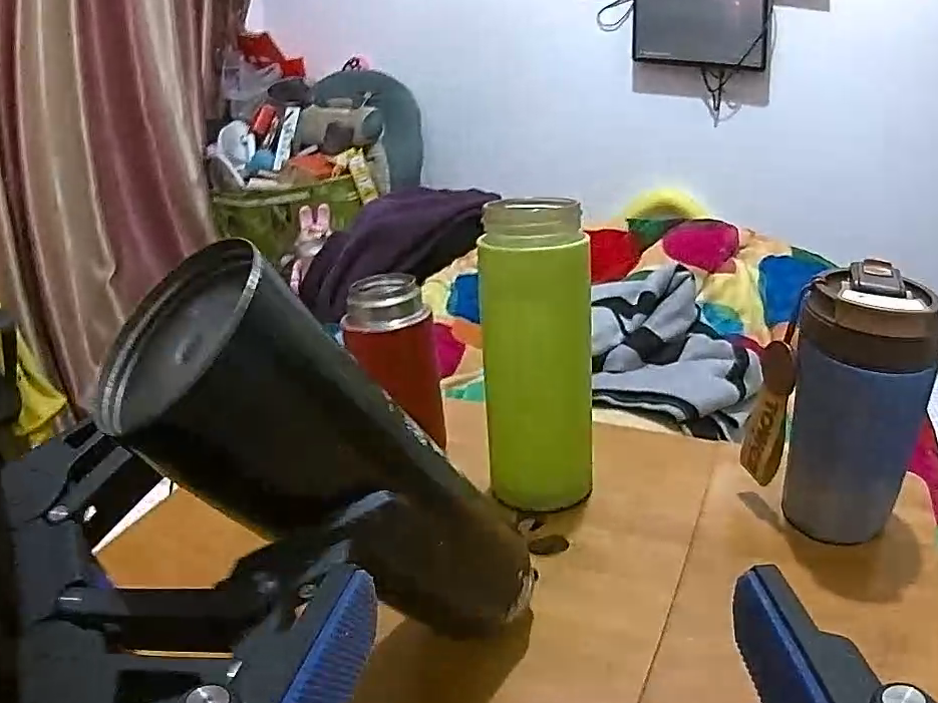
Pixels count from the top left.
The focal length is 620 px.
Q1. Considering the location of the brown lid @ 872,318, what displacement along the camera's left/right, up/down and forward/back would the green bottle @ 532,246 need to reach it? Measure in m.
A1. right: 0.165, then down: 0.039, then back: 0.039

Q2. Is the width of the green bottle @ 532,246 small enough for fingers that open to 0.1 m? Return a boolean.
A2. true

